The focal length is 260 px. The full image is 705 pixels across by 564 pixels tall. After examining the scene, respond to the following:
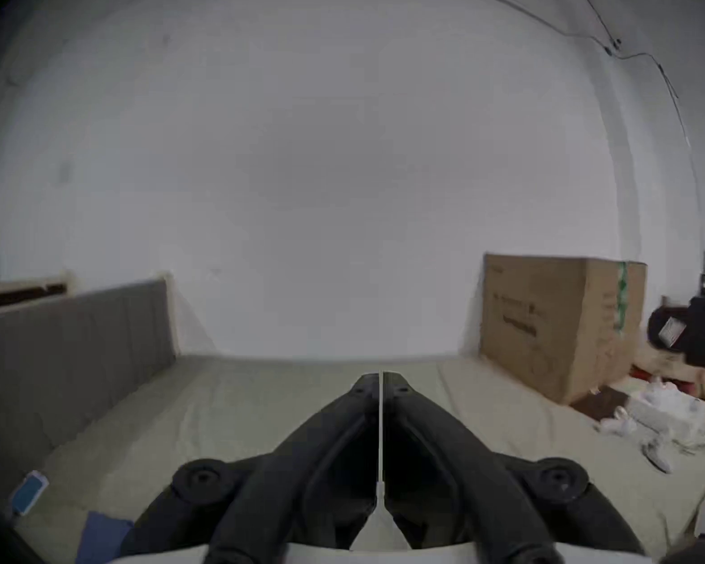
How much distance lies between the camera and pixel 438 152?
41.84 inches

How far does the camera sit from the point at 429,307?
1147 mm

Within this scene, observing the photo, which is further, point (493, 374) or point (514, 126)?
point (514, 126)

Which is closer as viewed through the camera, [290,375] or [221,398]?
[221,398]

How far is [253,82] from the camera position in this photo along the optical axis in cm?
95.3

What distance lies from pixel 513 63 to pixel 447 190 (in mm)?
1095

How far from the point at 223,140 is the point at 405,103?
0.887 meters

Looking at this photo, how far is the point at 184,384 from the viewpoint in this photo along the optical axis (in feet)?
2.659

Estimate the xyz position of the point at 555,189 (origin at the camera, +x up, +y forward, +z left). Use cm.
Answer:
(53.6, 109.9, -117.1)

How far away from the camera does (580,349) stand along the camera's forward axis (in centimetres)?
57.1

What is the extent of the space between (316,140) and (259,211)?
405 millimetres

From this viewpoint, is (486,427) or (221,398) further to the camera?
(221,398)

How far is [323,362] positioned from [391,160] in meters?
0.968

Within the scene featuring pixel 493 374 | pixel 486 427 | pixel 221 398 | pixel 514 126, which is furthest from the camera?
pixel 514 126

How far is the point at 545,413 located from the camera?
1.890 ft

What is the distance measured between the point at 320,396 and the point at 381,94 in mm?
1332

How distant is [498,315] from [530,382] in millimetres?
348

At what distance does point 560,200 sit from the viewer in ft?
3.631

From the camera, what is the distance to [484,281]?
3.795 ft

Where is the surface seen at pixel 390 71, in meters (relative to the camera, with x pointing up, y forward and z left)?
(1.062, 0.991, -0.164)

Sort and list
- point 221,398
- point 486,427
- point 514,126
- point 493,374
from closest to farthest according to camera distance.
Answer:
point 486,427 → point 221,398 → point 493,374 → point 514,126

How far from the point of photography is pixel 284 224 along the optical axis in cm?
106.0

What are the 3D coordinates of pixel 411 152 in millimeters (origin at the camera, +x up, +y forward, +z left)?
(599, 1057, -266)
